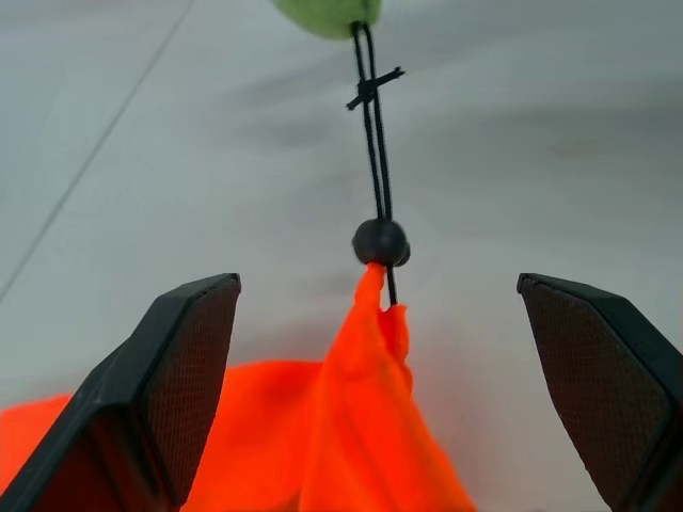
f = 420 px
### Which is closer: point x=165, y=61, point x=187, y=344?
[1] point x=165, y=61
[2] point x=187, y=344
[2]

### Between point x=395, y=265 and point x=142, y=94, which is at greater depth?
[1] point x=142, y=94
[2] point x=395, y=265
[1]

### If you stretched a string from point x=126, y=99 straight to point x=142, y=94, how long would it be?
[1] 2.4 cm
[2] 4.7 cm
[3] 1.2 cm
[3]

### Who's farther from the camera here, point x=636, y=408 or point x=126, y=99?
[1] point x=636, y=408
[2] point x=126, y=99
[2]

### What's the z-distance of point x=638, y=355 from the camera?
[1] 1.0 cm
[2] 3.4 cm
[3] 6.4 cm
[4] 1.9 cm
[3]

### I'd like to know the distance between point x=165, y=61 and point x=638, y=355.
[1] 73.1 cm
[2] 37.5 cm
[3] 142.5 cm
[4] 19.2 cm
[2]

